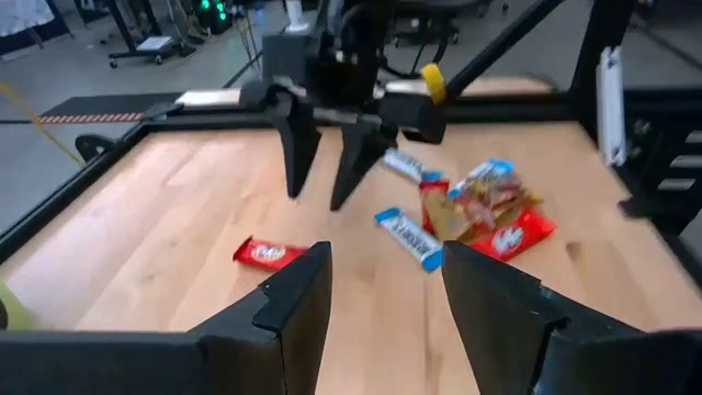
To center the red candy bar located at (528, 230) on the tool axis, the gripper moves 16.7 cm to the right and 9.7 cm down.
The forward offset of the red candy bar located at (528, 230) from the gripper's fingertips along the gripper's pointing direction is 23.3 cm.
